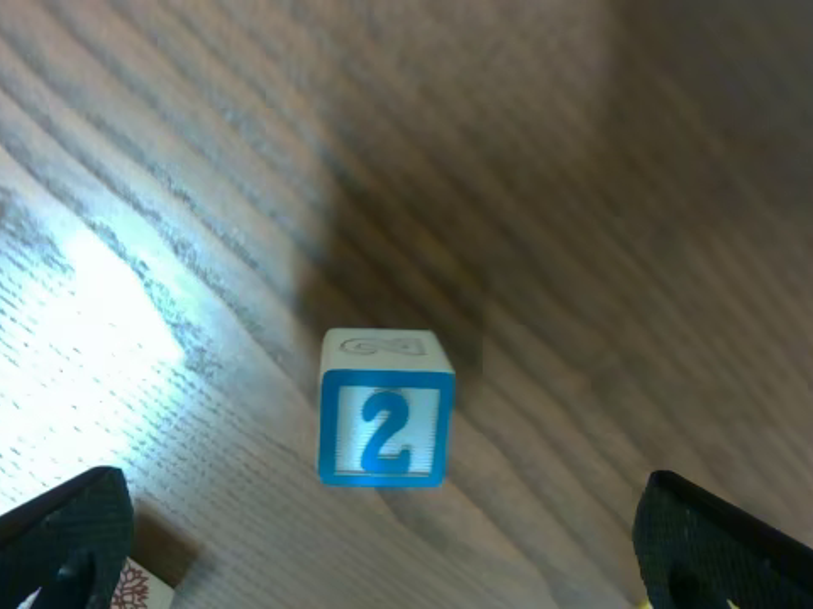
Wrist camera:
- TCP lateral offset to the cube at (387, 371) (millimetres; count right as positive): 3
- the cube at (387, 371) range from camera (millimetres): 122
